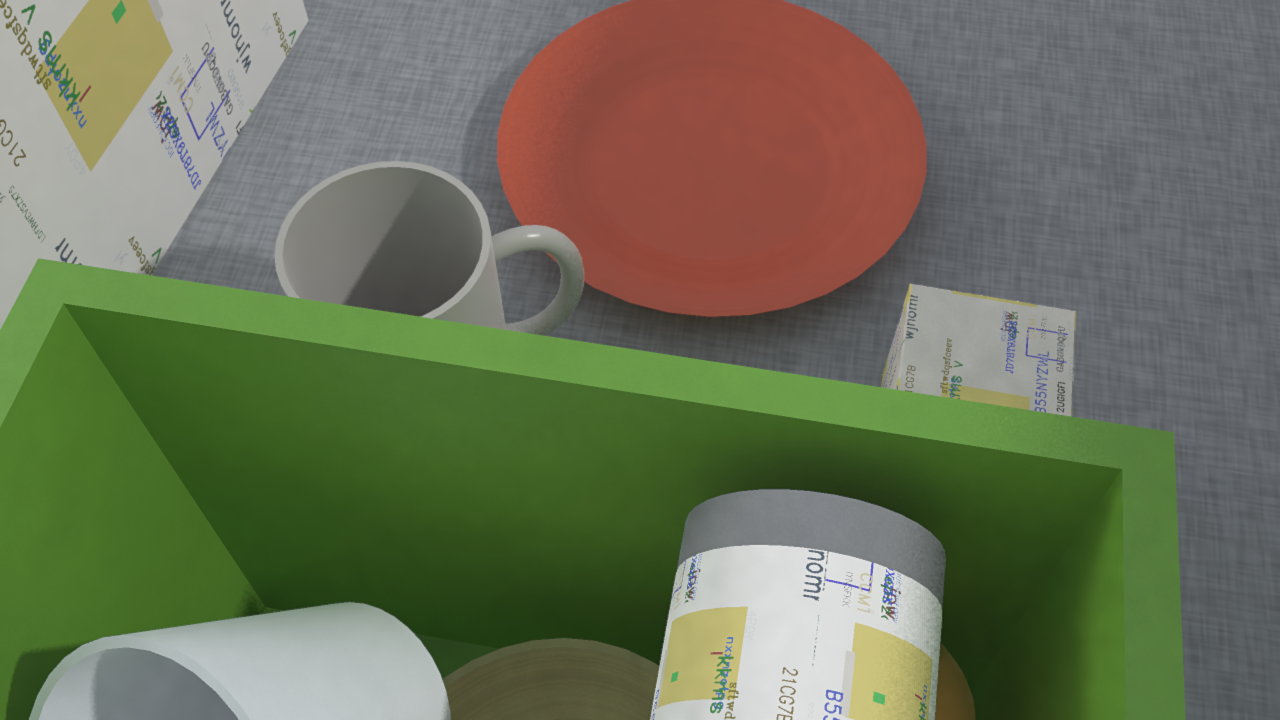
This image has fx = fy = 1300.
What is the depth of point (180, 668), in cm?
36.5
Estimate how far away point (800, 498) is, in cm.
32.0
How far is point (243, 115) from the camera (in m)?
0.665
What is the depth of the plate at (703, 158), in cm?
62.7
